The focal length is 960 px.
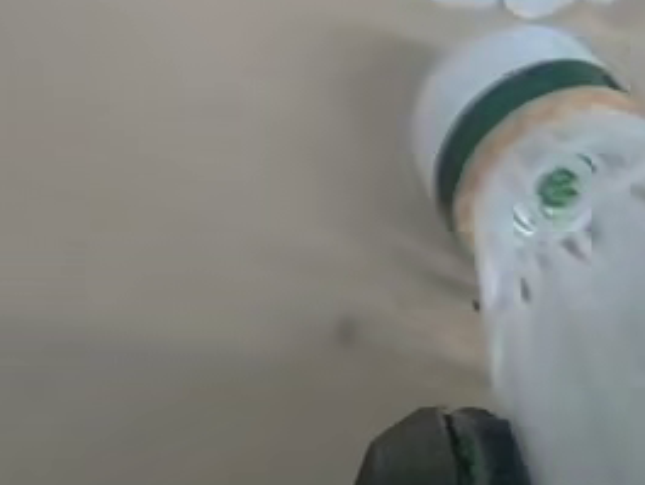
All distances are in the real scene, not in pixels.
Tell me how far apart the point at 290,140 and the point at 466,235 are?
2.7 cm

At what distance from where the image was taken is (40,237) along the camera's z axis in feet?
0.36

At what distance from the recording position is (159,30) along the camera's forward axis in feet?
0.43

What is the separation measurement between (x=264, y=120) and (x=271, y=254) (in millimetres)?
21

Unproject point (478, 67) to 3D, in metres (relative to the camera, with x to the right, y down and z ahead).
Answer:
(0.019, -0.021, 0.116)

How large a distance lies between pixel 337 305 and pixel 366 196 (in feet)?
0.06

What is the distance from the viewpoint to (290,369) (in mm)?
103

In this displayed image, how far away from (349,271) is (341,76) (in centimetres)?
3.2

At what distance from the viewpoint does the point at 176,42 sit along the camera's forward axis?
0.13 metres

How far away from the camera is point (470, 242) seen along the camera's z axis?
112mm

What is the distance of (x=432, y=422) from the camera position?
88 millimetres

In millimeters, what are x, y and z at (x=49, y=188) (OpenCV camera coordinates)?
(-31, -6, 114)

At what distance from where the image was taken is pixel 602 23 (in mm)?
144

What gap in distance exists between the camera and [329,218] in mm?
117

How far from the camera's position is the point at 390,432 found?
8.9 centimetres

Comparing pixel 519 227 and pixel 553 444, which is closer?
pixel 553 444

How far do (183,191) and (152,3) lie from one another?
3.3 cm

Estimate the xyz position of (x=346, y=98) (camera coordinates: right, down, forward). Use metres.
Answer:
(0.004, -0.019, 0.130)

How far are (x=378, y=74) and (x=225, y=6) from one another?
0.02 m
